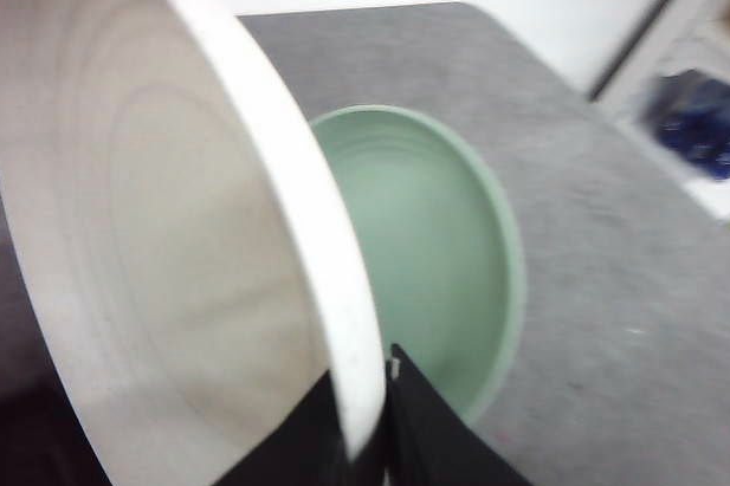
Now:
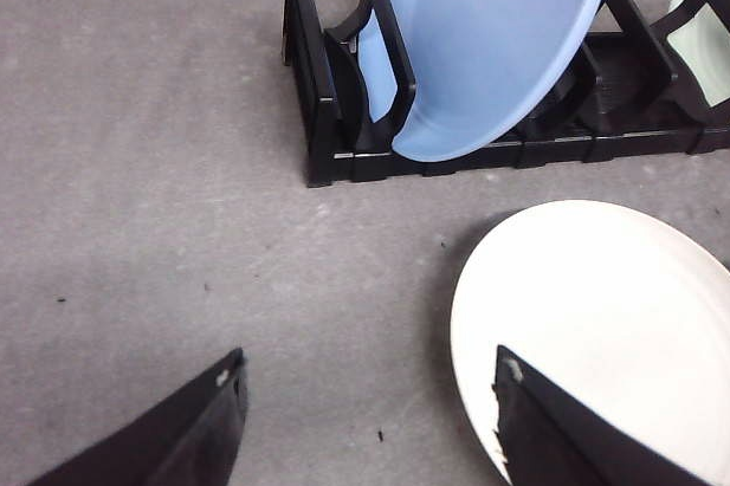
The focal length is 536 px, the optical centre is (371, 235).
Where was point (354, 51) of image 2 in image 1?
out of view
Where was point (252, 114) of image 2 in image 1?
out of view
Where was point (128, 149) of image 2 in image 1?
out of view
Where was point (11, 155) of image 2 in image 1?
out of view
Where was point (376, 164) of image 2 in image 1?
out of view
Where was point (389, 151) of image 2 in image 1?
out of view
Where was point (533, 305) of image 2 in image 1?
out of view
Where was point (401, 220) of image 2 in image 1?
out of view
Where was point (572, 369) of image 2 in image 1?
out of view
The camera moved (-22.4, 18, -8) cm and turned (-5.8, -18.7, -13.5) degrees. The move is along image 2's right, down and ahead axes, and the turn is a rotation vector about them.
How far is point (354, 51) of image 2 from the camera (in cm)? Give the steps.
In image 1: out of view, so can't triangulate
Depth: about 38.5 cm
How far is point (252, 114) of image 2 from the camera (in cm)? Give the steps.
In image 1: out of view, so can't triangulate
Depth: about 36.8 cm
